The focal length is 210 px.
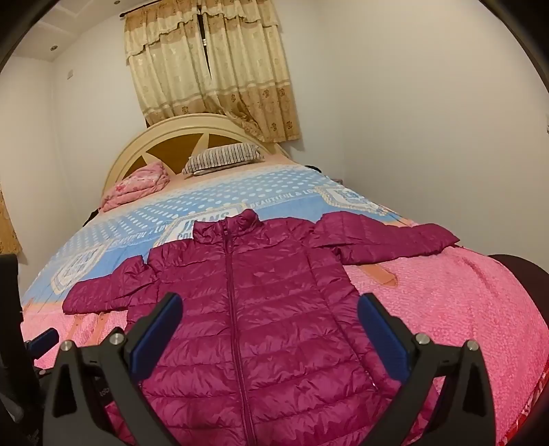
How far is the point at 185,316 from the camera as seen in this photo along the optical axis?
0.32 metres

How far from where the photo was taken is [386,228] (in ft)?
1.43

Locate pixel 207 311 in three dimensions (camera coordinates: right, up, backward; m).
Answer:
(-0.101, -0.131, -0.328)

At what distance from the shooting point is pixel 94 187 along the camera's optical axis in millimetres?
1600

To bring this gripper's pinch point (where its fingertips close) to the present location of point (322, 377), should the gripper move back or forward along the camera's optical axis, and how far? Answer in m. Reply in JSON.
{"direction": "forward", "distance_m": 0.064}

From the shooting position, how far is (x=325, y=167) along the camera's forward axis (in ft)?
6.94

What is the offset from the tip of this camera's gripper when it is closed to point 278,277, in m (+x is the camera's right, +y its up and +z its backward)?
(0.020, -0.044, -0.250)

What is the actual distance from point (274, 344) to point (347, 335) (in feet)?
0.32

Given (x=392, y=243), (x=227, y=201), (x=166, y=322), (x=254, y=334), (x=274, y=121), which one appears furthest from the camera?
(x=274, y=121)

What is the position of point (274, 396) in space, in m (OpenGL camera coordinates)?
(0.008, -0.185, -0.185)

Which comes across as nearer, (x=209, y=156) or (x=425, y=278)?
(x=425, y=278)

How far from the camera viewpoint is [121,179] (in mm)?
1638

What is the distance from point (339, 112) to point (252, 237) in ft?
6.35

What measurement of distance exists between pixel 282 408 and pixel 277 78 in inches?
85.17

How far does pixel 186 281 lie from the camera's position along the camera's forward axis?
0.41 m

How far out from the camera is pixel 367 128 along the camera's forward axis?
1.49m

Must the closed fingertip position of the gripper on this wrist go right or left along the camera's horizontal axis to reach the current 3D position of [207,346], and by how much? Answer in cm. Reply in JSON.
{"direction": "left", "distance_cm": 8.6}

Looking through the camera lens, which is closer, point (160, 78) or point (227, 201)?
point (227, 201)

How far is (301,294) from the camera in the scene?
32.3cm

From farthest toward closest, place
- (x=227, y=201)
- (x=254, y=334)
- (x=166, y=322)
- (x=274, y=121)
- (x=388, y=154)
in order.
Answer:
(x=274, y=121) > (x=388, y=154) > (x=227, y=201) > (x=254, y=334) > (x=166, y=322)

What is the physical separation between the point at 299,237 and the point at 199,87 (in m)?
1.80

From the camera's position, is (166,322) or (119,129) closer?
(166,322)

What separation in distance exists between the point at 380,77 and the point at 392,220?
1.34 m

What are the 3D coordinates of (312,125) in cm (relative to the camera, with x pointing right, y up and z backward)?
(45.8, 109.6, -188.9)

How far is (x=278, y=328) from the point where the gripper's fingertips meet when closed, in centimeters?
17.4

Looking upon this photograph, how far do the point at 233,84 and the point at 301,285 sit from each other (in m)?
1.91

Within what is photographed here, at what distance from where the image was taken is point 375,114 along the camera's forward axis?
1.31 meters
